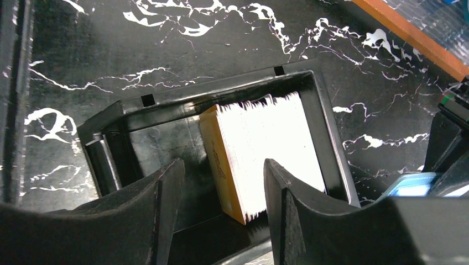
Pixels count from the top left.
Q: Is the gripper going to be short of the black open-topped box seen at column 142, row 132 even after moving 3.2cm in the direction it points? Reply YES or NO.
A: YES
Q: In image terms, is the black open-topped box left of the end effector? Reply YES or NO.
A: YES
